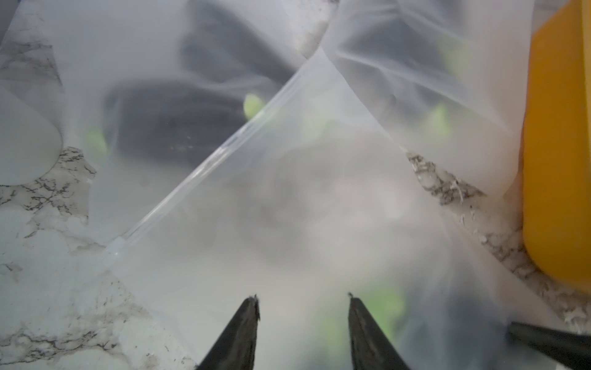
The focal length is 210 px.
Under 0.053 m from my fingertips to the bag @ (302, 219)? no
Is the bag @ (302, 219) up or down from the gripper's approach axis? down
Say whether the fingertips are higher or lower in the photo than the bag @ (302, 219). lower
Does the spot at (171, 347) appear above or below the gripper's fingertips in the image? below
